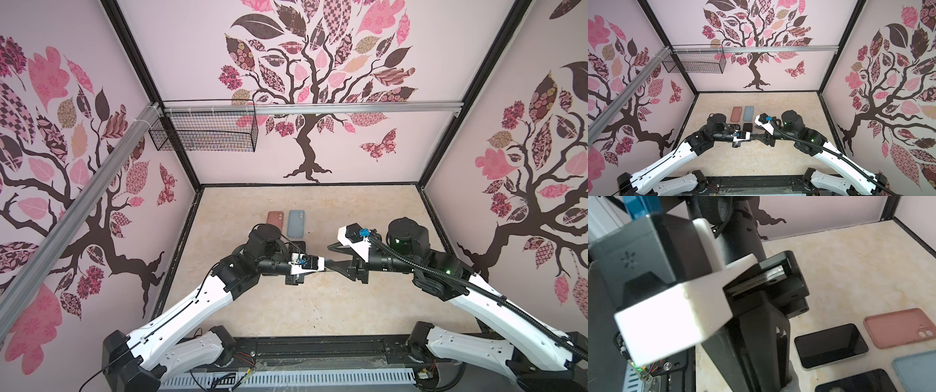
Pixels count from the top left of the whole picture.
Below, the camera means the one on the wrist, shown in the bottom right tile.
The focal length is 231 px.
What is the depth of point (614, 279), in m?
0.08
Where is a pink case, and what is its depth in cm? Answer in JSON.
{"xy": [901, 326], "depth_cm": 52.4}
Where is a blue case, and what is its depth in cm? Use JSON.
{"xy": [935, 373], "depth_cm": 45.3}
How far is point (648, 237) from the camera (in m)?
0.07
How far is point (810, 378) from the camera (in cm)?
44.8
